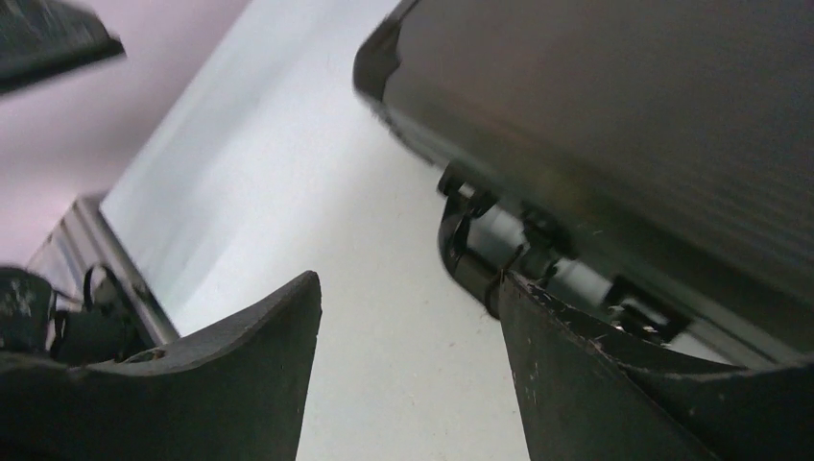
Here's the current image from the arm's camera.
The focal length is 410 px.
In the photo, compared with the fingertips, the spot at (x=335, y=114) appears higher.
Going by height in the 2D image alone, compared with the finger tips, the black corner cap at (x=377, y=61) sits higher.
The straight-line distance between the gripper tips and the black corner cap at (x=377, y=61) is 16 centimetres.
